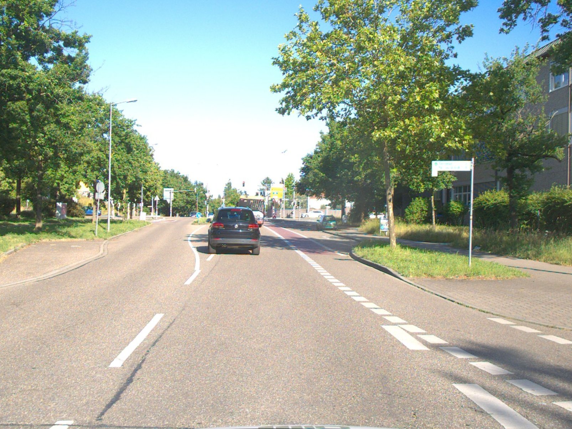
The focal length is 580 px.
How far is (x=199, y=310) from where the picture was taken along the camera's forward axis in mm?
9105

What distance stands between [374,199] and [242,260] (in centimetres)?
4258

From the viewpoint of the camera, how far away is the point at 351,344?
23.0 ft

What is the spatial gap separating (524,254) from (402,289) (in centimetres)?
1033

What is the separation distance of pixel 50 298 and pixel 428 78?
44.1 ft

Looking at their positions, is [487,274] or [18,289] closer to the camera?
[18,289]

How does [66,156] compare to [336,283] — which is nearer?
[336,283]

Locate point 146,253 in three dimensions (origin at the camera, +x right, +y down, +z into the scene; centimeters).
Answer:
(-503, 135, 2076)

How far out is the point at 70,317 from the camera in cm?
836

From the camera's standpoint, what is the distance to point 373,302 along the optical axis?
10.4 m

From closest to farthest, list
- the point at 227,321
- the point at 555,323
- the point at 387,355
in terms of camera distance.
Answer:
the point at 387,355, the point at 227,321, the point at 555,323

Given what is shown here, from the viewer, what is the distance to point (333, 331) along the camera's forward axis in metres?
7.75

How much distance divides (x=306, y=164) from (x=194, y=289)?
64126 millimetres

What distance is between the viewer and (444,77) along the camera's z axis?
18.6m

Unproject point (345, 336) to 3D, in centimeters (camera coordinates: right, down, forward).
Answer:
(77, 151, 753)

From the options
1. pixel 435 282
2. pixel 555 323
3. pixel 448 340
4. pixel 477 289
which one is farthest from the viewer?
pixel 435 282

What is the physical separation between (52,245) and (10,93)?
6.40 meters

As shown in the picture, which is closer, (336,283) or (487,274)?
(336,283)

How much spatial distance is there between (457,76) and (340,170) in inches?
1332

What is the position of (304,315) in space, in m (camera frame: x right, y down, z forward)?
(0.28, 1.49, 8.98)

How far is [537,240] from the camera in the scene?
24153 mm

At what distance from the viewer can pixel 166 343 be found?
6.74 meters

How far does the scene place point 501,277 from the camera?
46.6ft
